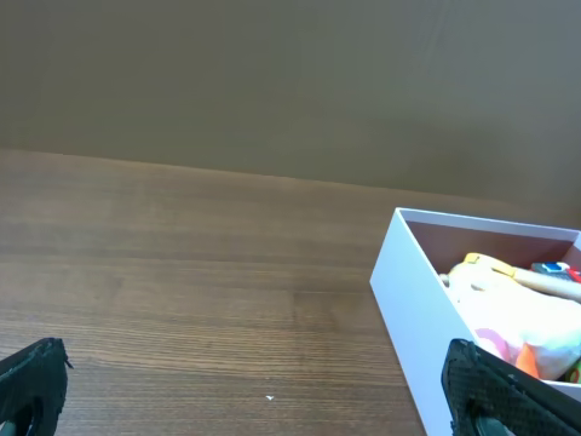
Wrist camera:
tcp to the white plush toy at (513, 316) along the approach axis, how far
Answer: For the fingertips to be even with the white plush toy at (513, 316), the arm must advance 16.1 cm.
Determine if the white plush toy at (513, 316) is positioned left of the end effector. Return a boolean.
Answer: false
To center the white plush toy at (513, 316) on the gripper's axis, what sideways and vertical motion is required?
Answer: In the tool frame, pointing the fingers straight at the white plush toy at (513, 316) calls for a shift of 19.4 cm to the right and 12.3 cm down.
